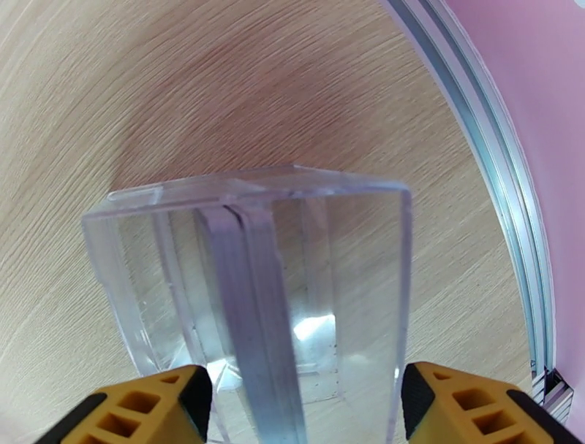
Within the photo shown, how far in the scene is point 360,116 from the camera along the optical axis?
0.124m

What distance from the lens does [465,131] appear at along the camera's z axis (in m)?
0.144

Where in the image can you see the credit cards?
[249,293]

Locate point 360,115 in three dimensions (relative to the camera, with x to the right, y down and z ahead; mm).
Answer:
(25, -49, 124)

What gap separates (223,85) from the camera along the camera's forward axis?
11.7cm

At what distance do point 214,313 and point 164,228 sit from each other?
47 millimetres

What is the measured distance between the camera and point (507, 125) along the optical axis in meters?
0.174

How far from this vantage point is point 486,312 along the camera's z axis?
0.508 feet

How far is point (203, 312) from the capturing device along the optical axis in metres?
0.140

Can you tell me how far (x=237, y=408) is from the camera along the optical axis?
162mm

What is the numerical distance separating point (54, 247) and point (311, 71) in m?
0.165

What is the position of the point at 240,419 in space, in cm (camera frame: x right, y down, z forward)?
(-4.0, 12.1, 16.5)

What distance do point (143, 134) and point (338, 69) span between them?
0.091m

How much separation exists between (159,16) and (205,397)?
161 millimetres

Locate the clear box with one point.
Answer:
(351, 255)

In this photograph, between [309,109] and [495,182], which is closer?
[309,109]

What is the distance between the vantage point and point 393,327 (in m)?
0.151

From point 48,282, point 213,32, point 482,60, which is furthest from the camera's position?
point 482,60
